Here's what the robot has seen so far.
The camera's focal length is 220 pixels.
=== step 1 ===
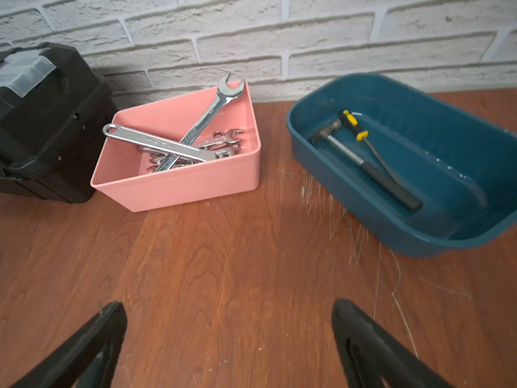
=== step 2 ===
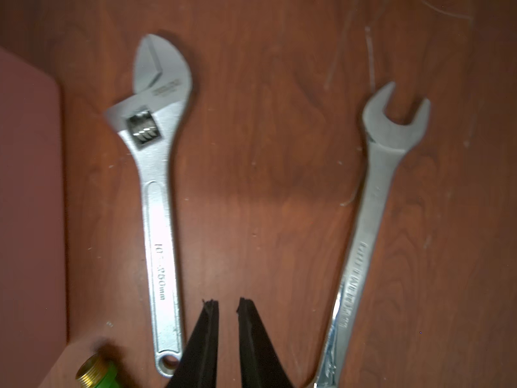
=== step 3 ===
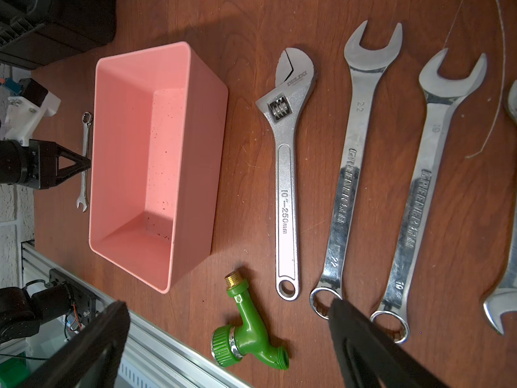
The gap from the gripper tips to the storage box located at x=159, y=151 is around 0.281 metres.
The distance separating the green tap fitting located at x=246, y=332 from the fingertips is 0.181 metres.
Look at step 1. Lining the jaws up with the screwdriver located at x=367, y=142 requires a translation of 0.201 metres to the right and 0.004 metres up.
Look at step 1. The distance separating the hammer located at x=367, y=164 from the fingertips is 0.295 metres.
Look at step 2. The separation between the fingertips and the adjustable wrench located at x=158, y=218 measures 0.090 metres.
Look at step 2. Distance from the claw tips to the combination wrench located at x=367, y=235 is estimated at 0.118 metres.
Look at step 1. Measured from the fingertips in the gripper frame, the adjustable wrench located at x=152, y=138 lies 0.135 metres to the left, 0.000 metres up and 0.292 metres forward.
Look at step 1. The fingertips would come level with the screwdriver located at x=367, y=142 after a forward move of 0.264 metres.
